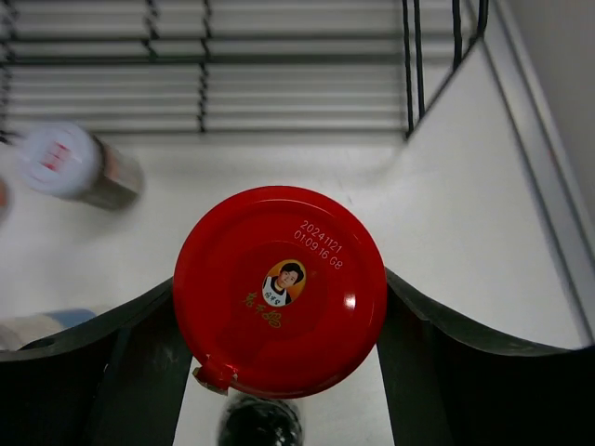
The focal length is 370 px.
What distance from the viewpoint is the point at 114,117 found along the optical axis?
38.8 centimetres

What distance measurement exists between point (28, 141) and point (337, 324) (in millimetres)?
302

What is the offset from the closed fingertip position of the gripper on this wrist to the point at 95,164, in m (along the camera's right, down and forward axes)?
(-0.157, -0.067, 0.140)

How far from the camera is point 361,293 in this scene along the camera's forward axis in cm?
10.6

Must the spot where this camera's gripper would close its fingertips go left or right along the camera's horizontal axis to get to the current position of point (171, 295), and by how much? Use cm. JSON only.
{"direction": "left", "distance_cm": 3.3}

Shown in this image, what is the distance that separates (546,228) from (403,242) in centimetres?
14.7

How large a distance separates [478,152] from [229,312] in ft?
1.18

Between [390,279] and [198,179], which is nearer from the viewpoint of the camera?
[390,279]

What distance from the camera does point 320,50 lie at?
1.302 feet

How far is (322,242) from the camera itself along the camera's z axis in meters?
0.11

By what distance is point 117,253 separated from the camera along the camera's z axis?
0.37m

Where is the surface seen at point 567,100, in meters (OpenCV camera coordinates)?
(0.283, -0.132, 0.384)

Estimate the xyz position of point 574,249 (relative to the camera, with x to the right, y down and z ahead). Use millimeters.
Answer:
(278, 24, 367)

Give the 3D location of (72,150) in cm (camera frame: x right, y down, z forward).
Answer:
(-17.6, -5.8, 28.3)

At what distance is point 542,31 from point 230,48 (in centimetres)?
34.0

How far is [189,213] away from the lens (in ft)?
1.22

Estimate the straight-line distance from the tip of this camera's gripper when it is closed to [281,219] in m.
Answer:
0.04

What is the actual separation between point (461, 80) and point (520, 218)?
15.9 centimetres

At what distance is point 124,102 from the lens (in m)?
0.39

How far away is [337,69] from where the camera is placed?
0.39m

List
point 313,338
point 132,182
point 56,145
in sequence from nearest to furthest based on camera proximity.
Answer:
point 313,338
point 56,145
point 132,182

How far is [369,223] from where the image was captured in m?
0.37

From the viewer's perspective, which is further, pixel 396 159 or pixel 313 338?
pixel 396 159

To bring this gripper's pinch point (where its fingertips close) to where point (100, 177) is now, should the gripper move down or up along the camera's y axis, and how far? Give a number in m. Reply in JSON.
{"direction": "up", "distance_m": 0.059}

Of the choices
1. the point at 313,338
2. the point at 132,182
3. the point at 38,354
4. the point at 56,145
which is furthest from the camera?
the point at 132,182

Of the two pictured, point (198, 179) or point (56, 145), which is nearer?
point (56, 145)
